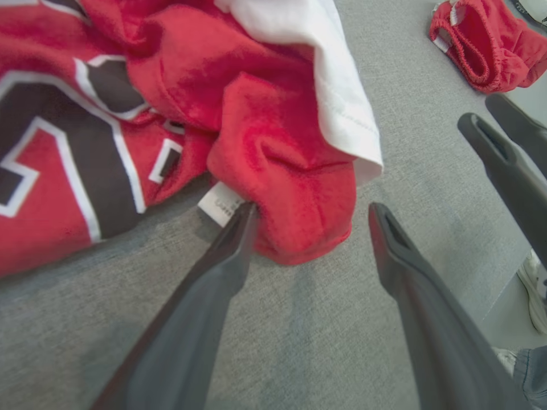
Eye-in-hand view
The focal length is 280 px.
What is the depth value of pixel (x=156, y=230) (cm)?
12.9 cm
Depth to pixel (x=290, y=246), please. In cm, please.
12.0 cm
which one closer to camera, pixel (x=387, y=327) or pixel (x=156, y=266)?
pixel (x=156, y=266)
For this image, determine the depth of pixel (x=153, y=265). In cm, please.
12.5 cm
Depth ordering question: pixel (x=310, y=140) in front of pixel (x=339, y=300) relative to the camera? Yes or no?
yes
